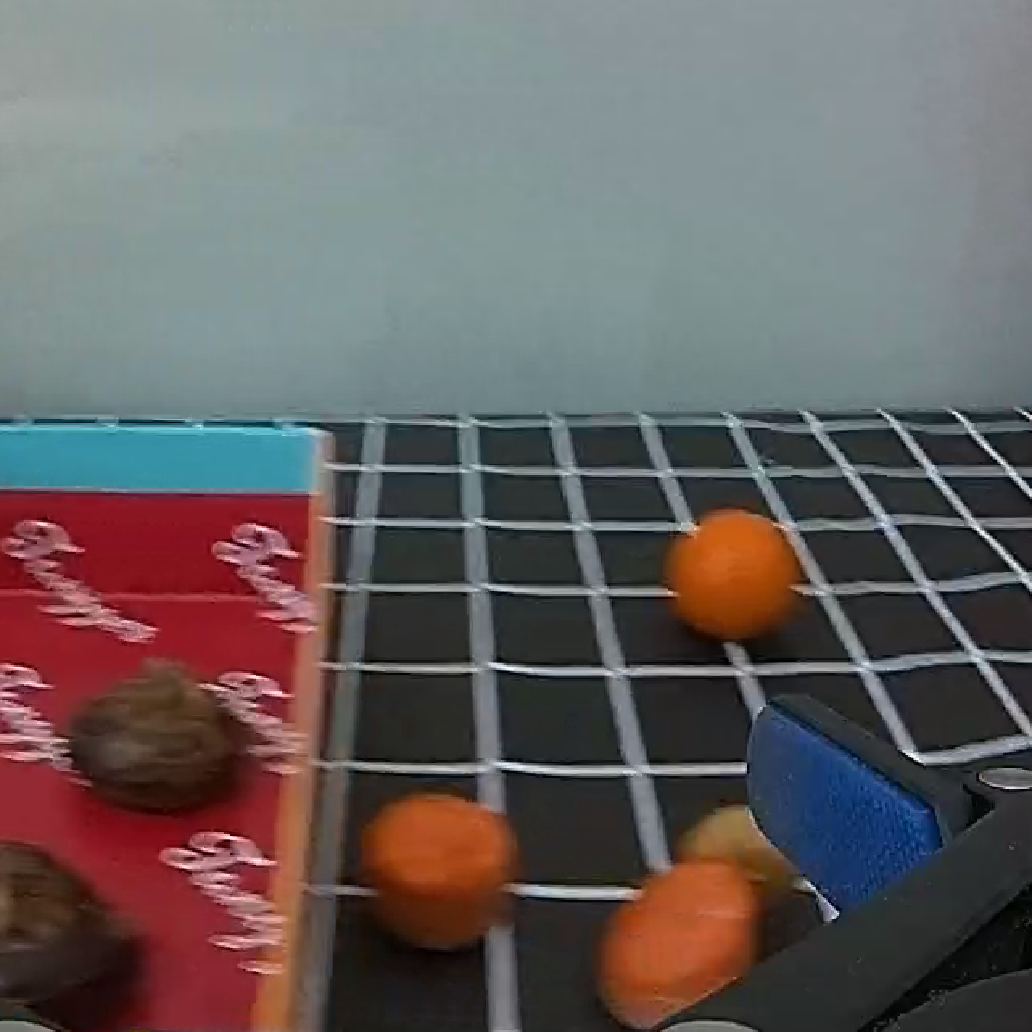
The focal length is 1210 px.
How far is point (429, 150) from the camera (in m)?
0.519
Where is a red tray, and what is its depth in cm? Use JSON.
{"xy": [5, 570], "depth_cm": 37.1}
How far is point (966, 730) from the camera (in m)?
0.299
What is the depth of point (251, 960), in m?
0.231
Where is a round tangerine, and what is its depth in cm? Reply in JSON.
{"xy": [730, 570], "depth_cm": 34.1}
